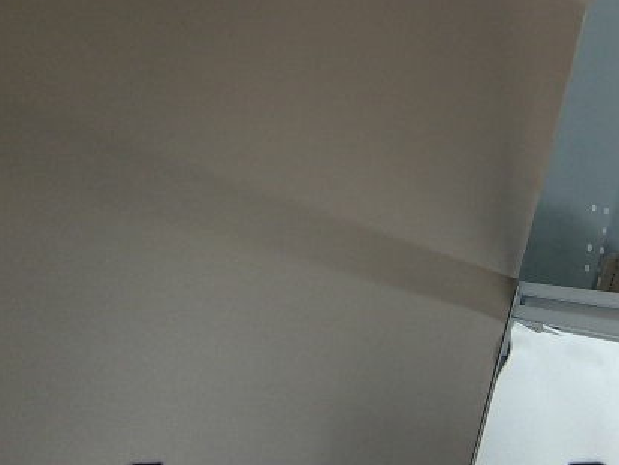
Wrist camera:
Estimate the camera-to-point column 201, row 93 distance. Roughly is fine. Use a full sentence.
The camera sees point column 201, row 93 at a depth of 36 centimetres.
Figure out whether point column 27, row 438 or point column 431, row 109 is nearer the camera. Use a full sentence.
Point column 431, row 109 and point column 27, row 438 differ in depth, and the closer of them is point column 27, row 438.
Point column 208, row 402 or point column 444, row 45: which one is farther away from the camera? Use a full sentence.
Between point column 208, row 402 and point column 444, row 45, the more distant from the lens is point column 444, row 45.
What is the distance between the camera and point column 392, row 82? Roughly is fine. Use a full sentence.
Looking through the camera, point column 392, row 82 is about 42 centimetres away.
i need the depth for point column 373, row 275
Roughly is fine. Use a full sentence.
In this image, the depth of point column 373, row 275 is roughly 41 centimetres.
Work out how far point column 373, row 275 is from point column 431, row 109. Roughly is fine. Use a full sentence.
From point column 373, row 275 to point column 431, row 109 it is 11 centimetres.
